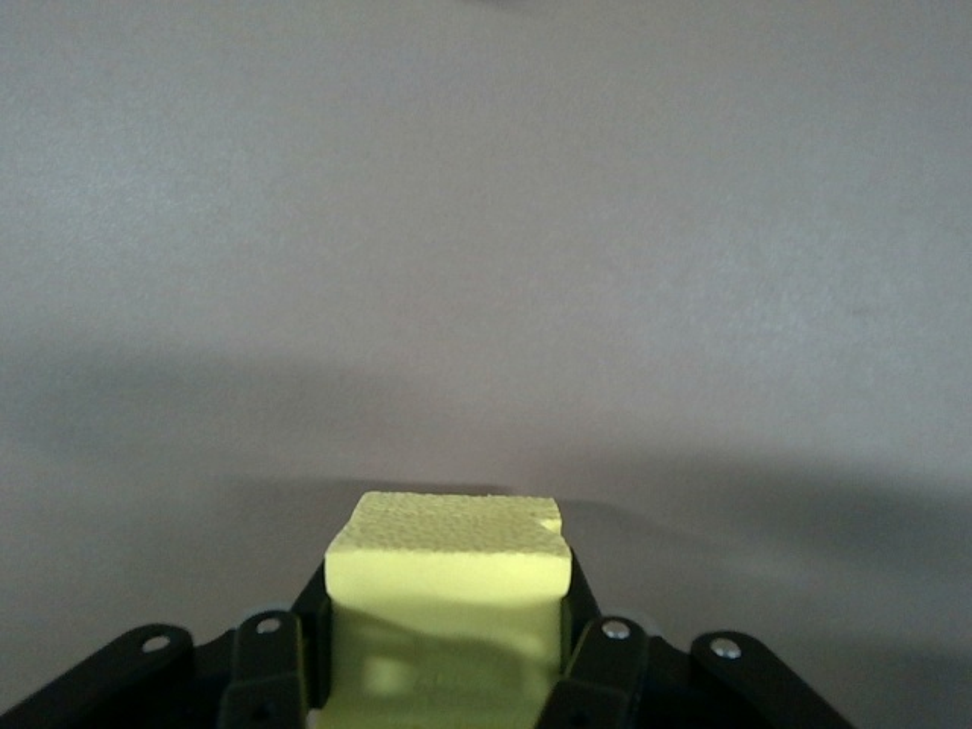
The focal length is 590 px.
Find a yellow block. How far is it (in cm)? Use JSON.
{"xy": [447, 585], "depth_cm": 12.8}
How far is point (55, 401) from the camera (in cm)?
20.8
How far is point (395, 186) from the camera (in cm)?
20.5
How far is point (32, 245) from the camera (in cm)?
20.5
